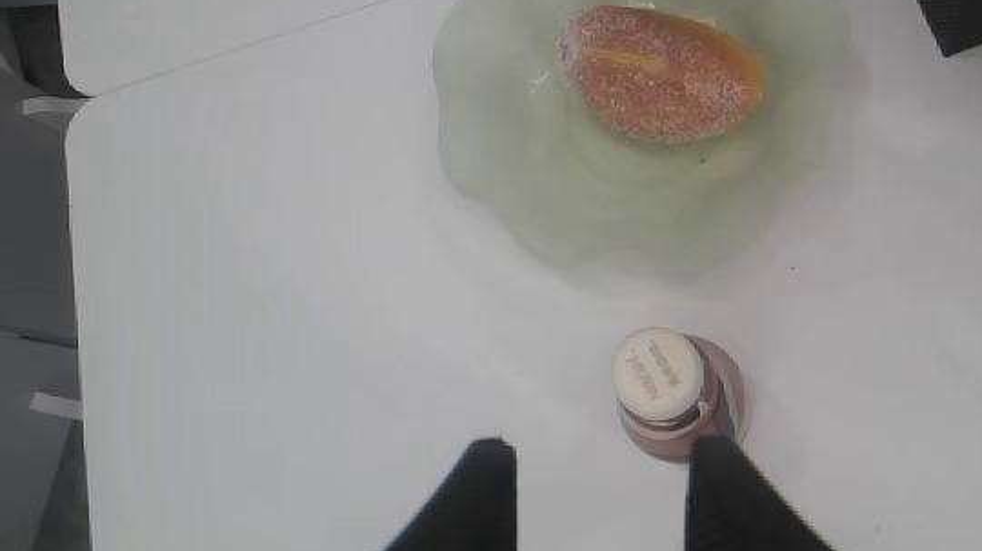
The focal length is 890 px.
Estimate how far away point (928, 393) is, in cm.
44.7
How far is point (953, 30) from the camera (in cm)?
46.4
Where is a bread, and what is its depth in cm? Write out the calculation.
Pixel: (661, 77)
Opposite edges: (560, 57), (761, 97)
Apparent size = √((761 − 560)² + (97 − 57)²) = 205 px
Real size ≈ 11.0 cm
Depth = focal length × real size ÷ apparent size = 890 × 11.0 ÷ 205 = 47.8 cm
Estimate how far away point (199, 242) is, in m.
0.556
